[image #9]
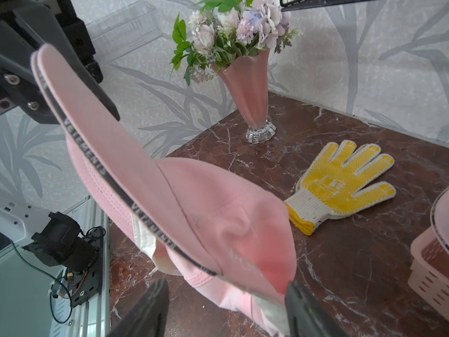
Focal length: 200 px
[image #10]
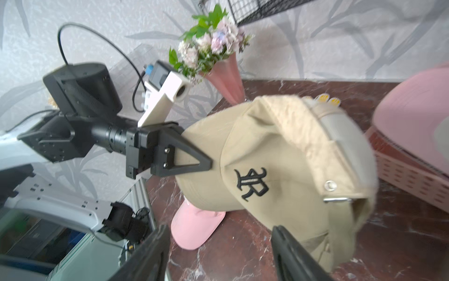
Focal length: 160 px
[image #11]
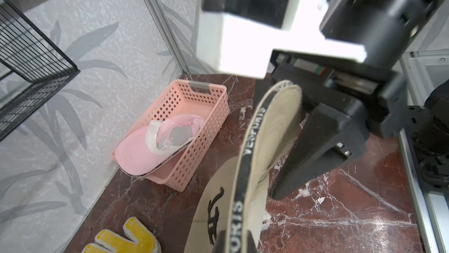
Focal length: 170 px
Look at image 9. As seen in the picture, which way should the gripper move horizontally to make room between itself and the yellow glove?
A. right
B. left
B. left
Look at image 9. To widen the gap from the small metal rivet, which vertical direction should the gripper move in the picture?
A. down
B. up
A. down
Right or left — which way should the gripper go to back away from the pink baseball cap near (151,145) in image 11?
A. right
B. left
A. right
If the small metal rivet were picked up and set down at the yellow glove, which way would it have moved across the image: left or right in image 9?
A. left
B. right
B. right
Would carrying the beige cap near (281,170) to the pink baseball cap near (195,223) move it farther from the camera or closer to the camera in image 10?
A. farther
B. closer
A. farther
